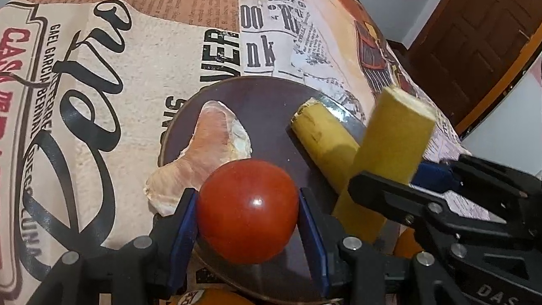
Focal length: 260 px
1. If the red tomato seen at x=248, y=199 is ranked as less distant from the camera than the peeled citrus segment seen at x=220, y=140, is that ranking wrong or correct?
Correct.
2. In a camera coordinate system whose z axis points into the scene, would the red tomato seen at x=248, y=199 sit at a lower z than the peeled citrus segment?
Yes.
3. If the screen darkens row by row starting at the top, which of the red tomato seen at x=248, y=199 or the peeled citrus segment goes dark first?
The peeled citrus segment.
